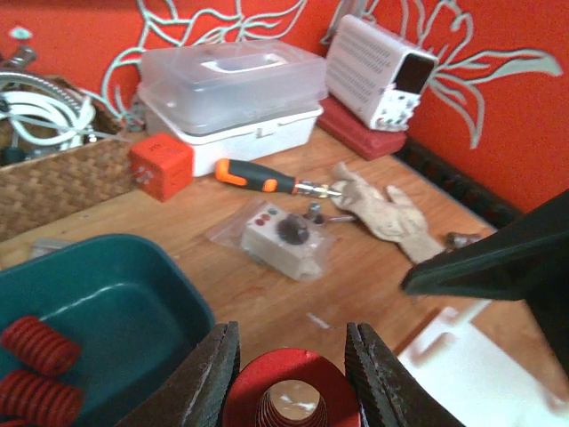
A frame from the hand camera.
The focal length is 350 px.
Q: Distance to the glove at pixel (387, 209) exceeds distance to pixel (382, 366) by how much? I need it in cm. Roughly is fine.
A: 44
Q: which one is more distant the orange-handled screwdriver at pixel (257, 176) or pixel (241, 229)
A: orange-handled screwdriver at pixel (257, 176)
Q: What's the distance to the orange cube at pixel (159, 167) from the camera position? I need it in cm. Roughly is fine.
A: 42
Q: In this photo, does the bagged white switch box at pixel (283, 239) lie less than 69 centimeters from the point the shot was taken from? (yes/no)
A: yes
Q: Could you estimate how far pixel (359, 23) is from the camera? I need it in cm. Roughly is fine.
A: 64
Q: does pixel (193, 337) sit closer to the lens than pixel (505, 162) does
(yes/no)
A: yes
